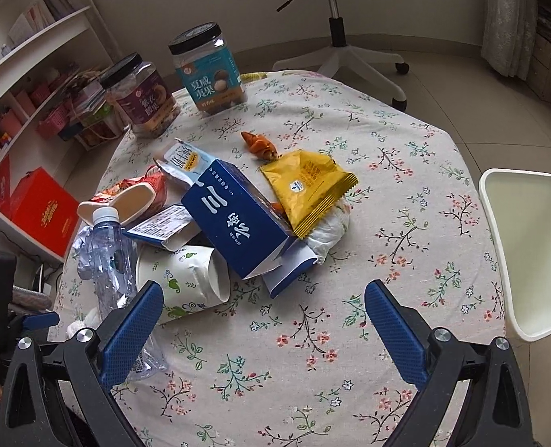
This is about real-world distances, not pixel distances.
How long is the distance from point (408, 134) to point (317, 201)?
0.191m

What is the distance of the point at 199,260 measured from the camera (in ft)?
0.678

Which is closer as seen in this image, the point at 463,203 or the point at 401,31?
the point at 463,203

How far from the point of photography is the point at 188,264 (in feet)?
0.670

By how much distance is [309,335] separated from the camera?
0.660 ft

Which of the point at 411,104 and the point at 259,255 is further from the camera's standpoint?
the point at 411,104

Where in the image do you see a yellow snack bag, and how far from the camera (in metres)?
(307, 189), 0.253 metres

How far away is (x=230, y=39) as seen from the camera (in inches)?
38.87

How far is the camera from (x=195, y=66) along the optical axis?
32.8cm

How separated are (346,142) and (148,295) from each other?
0.974 ft

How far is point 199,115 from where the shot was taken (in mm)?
431

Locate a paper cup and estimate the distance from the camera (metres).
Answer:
(181,278), 0.202 metres

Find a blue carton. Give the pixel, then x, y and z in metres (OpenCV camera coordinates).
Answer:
(234, 219), at (-0.036, -0.004, 0.217)

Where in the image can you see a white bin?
(535, 249)

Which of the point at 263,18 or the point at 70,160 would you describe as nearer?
the point at 263,18

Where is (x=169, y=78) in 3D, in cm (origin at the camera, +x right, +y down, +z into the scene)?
(-59.5, -81.9, 114.2)

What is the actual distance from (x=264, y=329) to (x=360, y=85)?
2.971 feet

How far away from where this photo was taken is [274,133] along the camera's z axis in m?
0.347

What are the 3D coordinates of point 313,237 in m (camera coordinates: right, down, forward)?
(0.035, 0.013, 0.224)

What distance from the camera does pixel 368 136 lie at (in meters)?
0.307

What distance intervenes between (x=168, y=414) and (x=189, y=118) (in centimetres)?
47.4

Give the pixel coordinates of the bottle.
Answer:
(110, 257)

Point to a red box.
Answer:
[44, 209]
